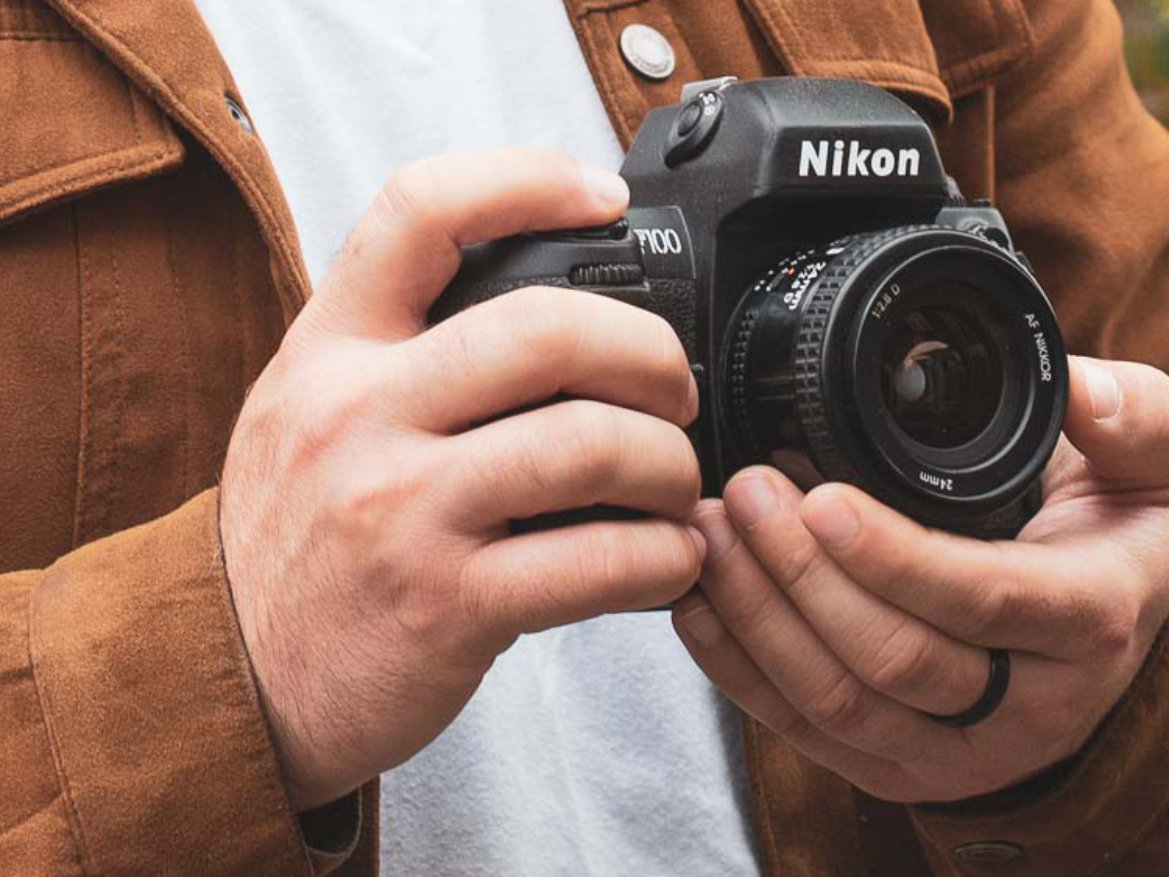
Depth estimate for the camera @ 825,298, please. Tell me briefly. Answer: Around 22.4 inches.
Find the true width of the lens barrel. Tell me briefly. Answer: 2.7 inches wide.
